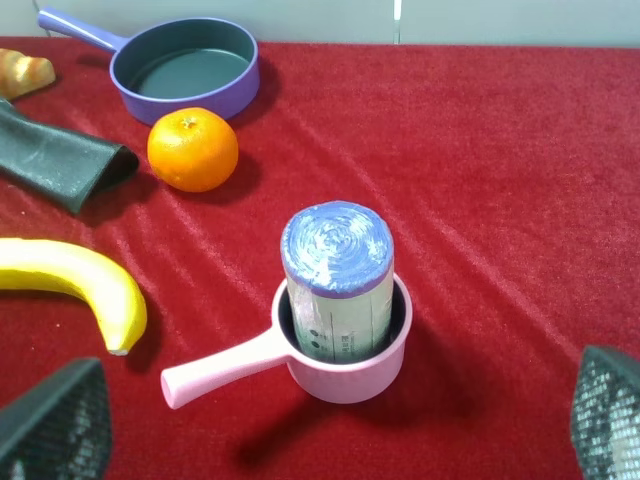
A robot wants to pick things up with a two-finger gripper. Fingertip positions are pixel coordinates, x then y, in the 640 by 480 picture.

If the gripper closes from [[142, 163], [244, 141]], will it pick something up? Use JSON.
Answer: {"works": true}

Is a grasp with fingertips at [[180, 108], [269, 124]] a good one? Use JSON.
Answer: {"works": false, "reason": "misses"}

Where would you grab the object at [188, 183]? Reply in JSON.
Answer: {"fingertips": [[141, 169], [245, 143]]}

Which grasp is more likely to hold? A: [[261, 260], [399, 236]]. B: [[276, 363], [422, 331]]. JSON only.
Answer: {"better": "A", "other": "slips"}

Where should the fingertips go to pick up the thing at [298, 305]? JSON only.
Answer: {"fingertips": [[270, 283], [399, 256]]}

